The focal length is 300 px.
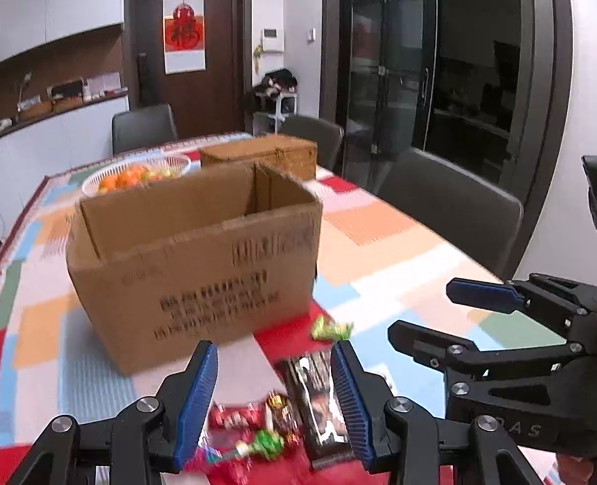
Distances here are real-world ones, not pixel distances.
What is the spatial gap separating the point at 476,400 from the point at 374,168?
6.199 ft

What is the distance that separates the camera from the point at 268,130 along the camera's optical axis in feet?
7.441

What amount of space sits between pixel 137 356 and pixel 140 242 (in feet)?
0.484

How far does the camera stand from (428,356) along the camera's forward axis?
0.124 meters

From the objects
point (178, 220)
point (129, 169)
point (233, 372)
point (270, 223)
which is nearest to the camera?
point (270, 223)

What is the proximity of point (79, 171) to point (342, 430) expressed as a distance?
1.153 meters

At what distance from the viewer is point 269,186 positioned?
361 mm

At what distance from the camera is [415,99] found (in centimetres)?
138.7

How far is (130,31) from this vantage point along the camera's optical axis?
4.937ft

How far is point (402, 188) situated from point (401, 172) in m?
0.045

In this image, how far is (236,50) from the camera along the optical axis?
2.093m

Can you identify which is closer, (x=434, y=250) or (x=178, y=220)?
(x=178, y=220)

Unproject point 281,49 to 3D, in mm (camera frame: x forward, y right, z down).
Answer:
(2103, -107, -1578)

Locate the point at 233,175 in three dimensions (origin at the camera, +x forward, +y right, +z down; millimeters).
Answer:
(363, -79, -84)

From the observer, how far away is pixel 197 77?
208.2 centimetres

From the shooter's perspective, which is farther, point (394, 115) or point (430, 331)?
point (394, 115)

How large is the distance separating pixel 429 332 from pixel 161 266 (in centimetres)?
19.0

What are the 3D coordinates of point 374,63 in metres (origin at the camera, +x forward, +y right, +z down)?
(1.540, 0.468, -1.076)

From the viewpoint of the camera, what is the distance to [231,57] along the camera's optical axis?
83.86 inches

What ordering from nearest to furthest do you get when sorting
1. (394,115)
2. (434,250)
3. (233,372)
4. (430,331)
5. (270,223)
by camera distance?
(430,331) → (270,223) → (233,372) → (434,250) → (394,115)

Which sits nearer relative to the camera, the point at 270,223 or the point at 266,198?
the point at 270,223

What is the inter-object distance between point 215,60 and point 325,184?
6.727ft

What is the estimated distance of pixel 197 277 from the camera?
0.239m
